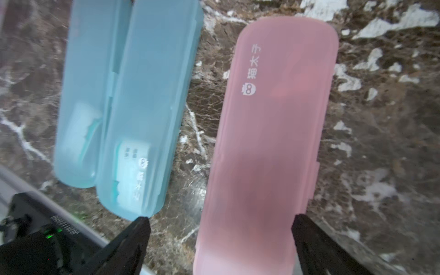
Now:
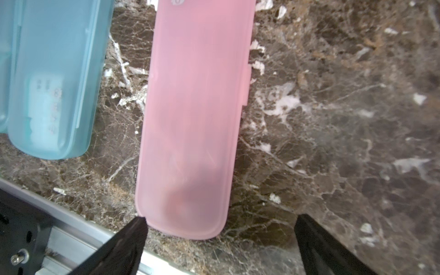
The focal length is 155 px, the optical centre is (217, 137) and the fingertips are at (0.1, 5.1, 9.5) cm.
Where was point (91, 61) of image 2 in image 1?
[173, 133]
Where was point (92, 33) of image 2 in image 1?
[176, 109]
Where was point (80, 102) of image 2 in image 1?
[162, 171]
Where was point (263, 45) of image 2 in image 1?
[350, 126]
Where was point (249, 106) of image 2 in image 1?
[334, 188]
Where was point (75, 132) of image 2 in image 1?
[157, 198]
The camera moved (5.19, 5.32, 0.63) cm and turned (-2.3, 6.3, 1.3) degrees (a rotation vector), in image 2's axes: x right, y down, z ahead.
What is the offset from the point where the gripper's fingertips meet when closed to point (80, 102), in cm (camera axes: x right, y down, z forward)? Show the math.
Match in image 1: (162, 171)
Lens distortion: small
Corrected for the turn = (162, 171) rotated by (2.3, -6.3, -1.3) degrees = (143, 167)
Parallax in y = 167 − 102 = 65 px
Pixels from centre = 167 − 137 = 30 px
Depth = (focal length × move down − pixels from centre × move ahead) / parallax = (155 × 5.32 − 30 × 0.63) / 65 = (824.6 − 18.9) / 65 = 805.7 / 65 = 12.4 cm
Right of the camera ≈ -11.1 cm
Down from the camera ≈ -2.6 cm
Offset = (right, down, depth) − fingertips = (-11.1, -2.6, 12.4) − (0.1, 5.1, 9.5) = (-11.2, -7.7, 2.9) cm
Between the fingers? no
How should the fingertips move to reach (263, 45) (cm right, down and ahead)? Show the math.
Match in image 1: (350, 126)
Lens distortion: small
Corrected for the turn = (350, 126) rotated by (2.3, -6.3, -1.3) degrees = (323, 118)
Parallax in y = 118 − 45 = 73 px
Pixels from centre = 118 − 137 = -19 px
Depth = (focal length × move down − pixels from centre × move ahead) / parallax = (155 × 5.32 − (-19) × 0.63) / 73 = (824.6 − (-11.97)) / 73 = 836.57 / 73 = 11.5 cm
Right of the camera ≈ 3.4 cm
Down from the camera ≈ -6.5 cm
Offset = (right, down, depth) − fingertips = (3.4, -6.5, 11.5) − (0.1, 5.1, 9.5) = (3.3, -11.6, 2.0) cm
Between the fingers? no
